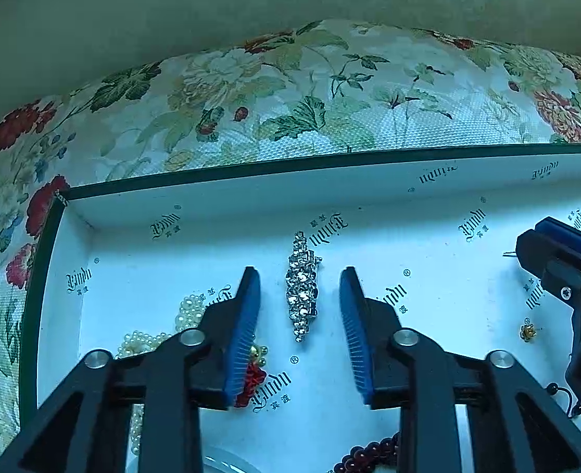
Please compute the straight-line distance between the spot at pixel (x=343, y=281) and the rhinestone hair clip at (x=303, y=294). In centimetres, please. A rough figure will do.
2

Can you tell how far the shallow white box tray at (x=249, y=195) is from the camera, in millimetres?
132

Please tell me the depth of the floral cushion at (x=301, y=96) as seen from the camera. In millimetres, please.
184

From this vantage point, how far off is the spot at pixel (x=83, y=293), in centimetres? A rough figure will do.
14

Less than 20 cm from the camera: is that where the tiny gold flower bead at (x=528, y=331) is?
Yes.

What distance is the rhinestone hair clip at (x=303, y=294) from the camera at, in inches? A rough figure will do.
5

